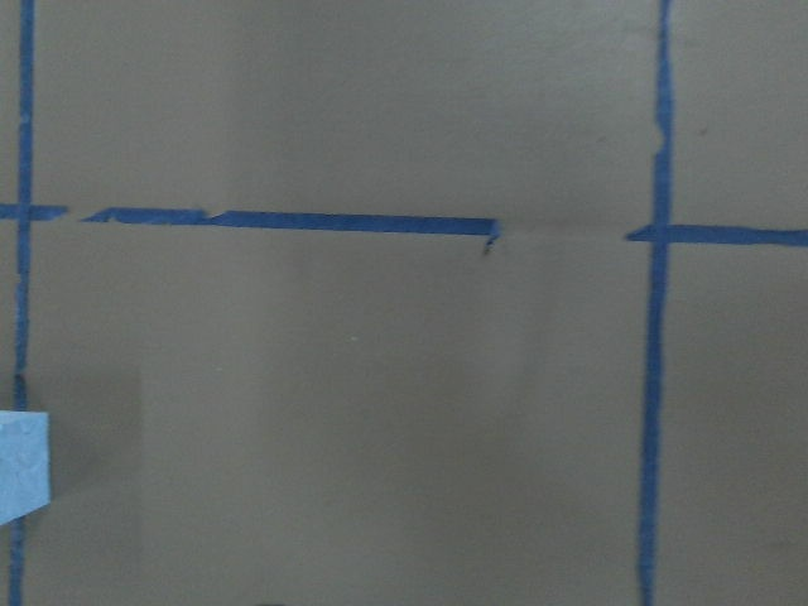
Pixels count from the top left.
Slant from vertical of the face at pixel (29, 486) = 1°
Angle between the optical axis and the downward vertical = 8°
